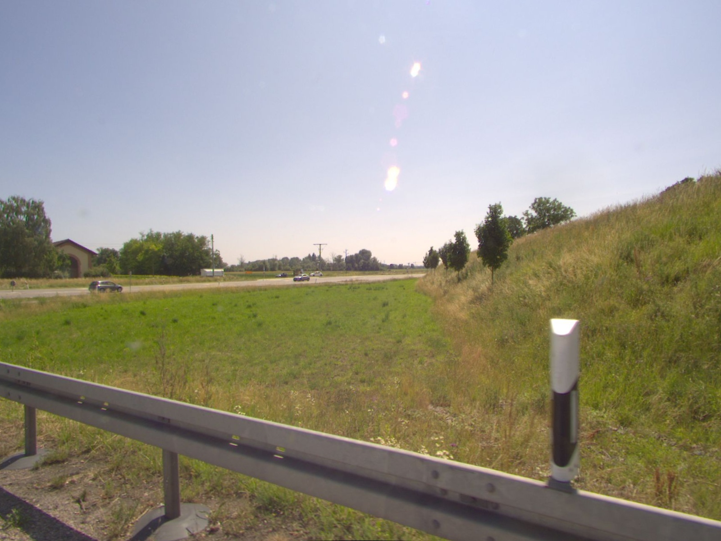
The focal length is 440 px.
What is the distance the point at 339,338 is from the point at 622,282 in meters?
13.4

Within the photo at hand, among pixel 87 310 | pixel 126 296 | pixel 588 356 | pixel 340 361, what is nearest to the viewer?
pixel 588 356

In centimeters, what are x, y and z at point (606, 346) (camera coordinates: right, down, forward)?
(668, 198, 1204)

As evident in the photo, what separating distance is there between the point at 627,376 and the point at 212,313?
29688 millimetres

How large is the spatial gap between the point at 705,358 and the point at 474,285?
2279 cm

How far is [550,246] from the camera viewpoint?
27.6 m

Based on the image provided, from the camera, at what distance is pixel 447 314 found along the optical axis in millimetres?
25429

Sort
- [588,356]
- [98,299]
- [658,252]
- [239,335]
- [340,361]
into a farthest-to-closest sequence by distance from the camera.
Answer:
[98,299] > [239,335] > [340,361] > [658,252] > [588,356]

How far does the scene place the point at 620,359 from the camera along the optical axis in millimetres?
11059

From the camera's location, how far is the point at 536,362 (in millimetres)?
13844

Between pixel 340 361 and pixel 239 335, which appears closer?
pixel 340 361

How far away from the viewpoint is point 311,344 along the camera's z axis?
2125 centimetres

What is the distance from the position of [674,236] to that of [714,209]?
7.75ft

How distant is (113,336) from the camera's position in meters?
23.1

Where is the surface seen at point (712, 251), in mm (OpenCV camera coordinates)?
(9874, -506, 12516)

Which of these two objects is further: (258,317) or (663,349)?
(258,317)

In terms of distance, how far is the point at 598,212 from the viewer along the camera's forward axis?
1109 inches

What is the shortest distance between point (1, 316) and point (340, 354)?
2862cm

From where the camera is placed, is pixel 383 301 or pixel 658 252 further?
pixel 383 301

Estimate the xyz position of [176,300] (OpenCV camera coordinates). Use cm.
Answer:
(-1997, 317, 4771)

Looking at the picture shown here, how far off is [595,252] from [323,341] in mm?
13071

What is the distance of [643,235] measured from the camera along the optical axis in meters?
16.6

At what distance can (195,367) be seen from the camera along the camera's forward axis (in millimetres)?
16189
